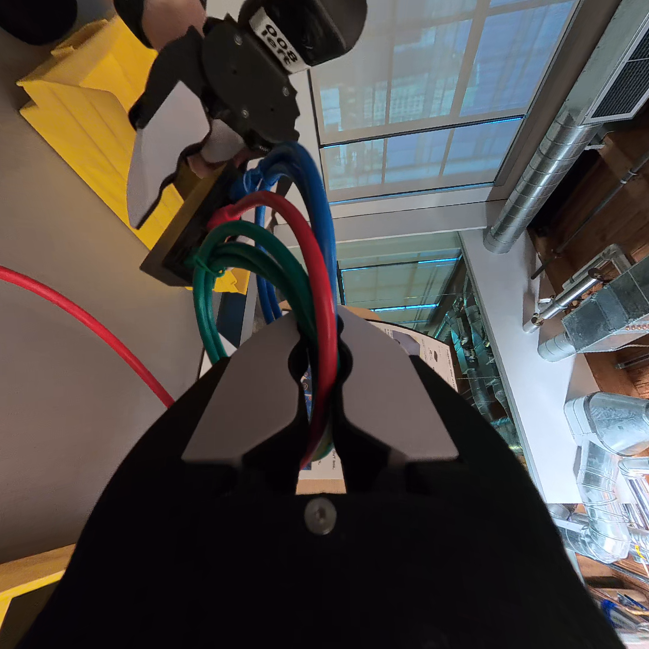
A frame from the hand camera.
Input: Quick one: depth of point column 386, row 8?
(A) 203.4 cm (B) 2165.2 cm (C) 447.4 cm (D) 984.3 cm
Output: A
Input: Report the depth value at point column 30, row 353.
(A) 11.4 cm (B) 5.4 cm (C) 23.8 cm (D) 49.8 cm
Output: C
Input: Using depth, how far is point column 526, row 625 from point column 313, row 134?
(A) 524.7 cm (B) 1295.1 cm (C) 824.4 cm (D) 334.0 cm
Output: D
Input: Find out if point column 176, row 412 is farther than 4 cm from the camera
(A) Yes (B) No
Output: A
